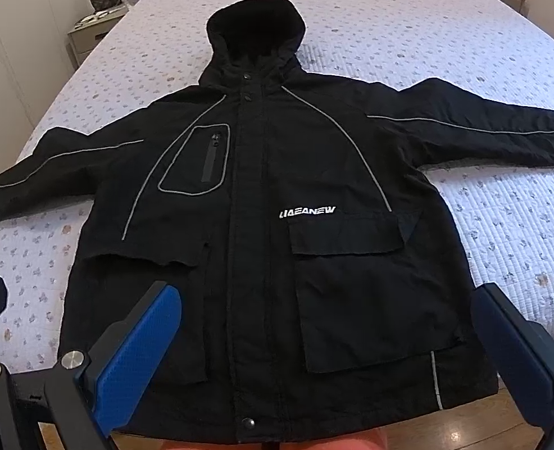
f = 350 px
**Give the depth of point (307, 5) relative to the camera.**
Point (307, 5) sits about 40.0 inches away.

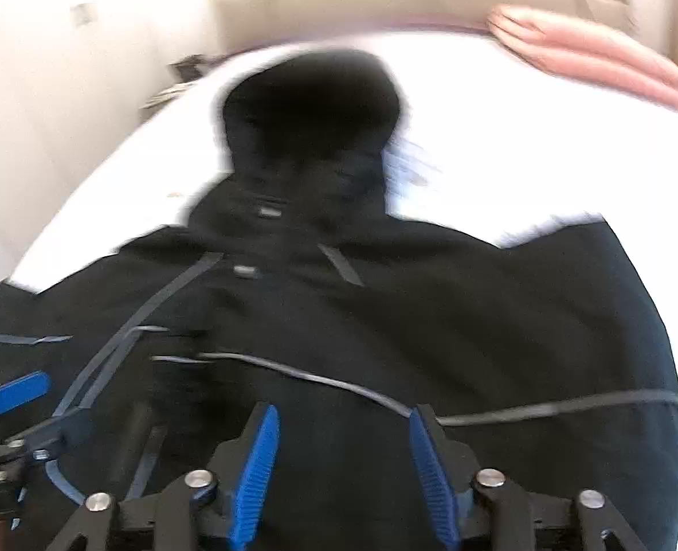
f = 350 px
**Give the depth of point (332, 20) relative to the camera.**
Point (332, 20) sits about 47.6 inches away.

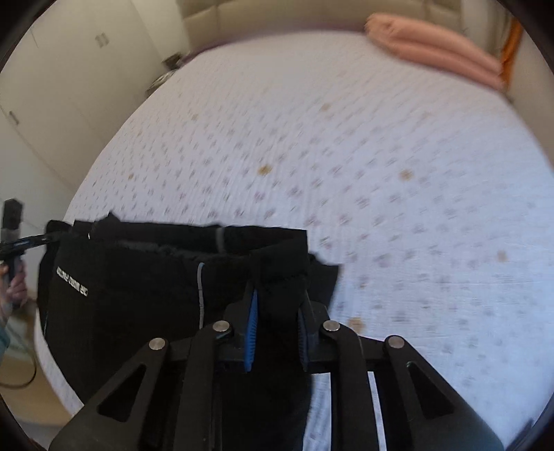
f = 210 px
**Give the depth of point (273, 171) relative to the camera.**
Point (273, 171) sits about 14.8 inches away.

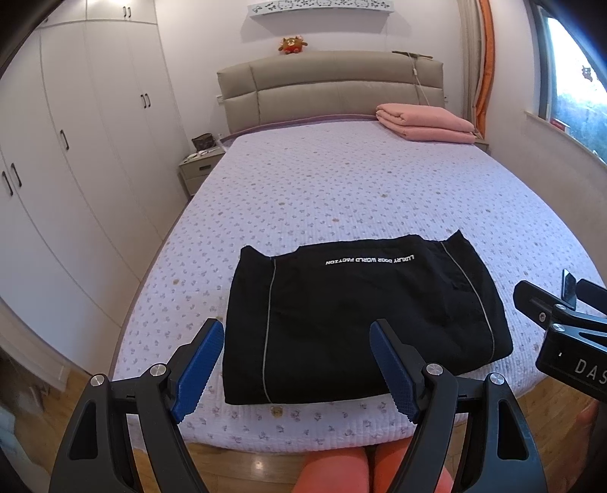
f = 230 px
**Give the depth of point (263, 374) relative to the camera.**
Point (263, 374) sits about 13.2 inches away.

